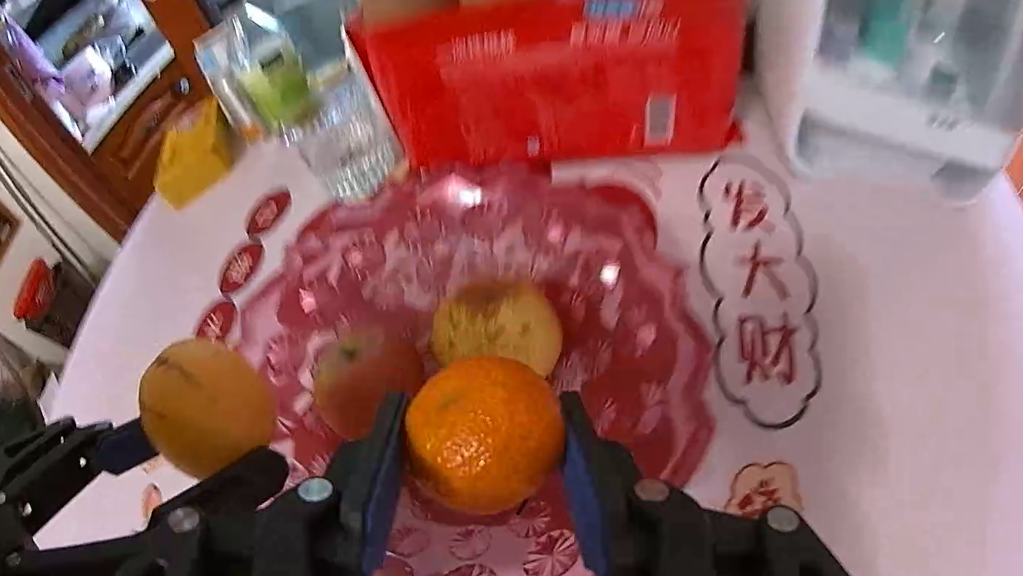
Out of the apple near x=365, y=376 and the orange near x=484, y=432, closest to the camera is the orange.
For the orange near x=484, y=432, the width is 4 centimeters.
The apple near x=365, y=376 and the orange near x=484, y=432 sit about 15 centimeters from each other.
